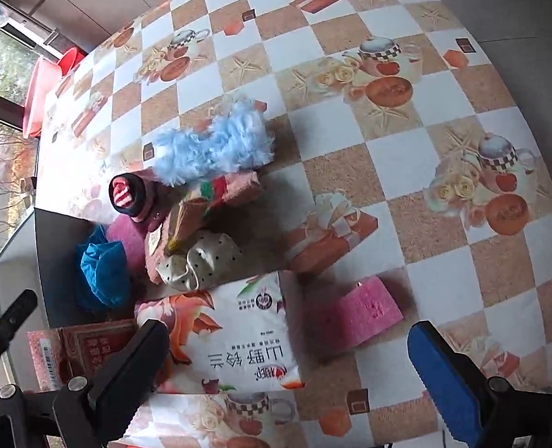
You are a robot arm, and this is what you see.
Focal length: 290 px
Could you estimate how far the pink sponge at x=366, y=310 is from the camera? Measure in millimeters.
Maybe 225 mm.
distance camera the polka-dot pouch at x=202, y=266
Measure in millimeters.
The polka-dot pouch at x=202, y=266 sits about 228 mm away.
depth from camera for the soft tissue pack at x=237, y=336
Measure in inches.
I'd estimate 8.1 in.
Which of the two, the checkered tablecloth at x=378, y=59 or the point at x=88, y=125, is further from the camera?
The point at x=88, y=125 is the farther one.
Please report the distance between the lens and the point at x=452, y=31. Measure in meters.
Around 0.253 m.
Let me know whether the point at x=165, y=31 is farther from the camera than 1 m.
No.
